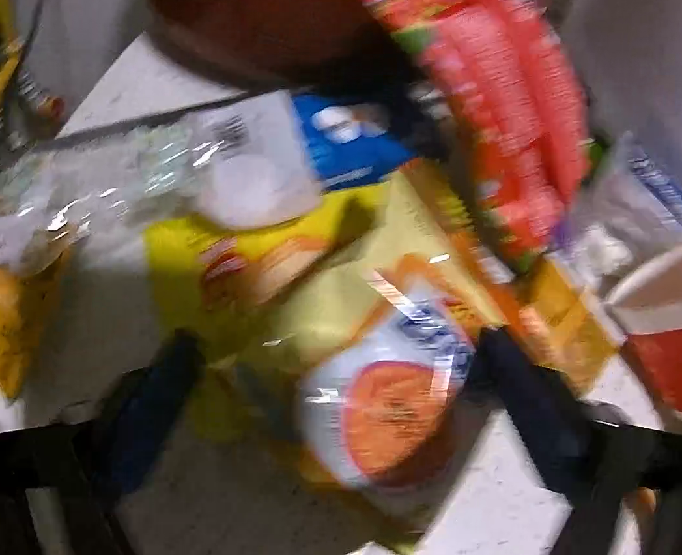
Which one is farther, camera-wise: the spot at (65, 420) or the spot at (24, 322)? the spot at (24, 322)
Which one is farther, camera-wise: the spot at (616, 334) or the spot at (393, 522)? the spot at (616, 334)
Which one is farther, camera-wise: the spot at (180, 184) or the spot at (646, 25)? the spot at (646, 25)
Estimate, in the real 3D scene, the distance from the spot at (646, 25) to the spot at (180, 184). 24.8 centimetres
In the actual world, the yellow-and-orange noodle packet near (380, 390) is how far from the spot at (24, 322)? 11.1 centimetres
What is the Euclidean distance between the spot at (616, 334) and the spot at (4, 306)? 23.8 centimetres
Under 20 centimetres from the camera, the yellow-and-orange noodle packet near (380, 390)? Reply YES or NO. YES
Range to the spot at (4, 306)? 9.3 centimetres
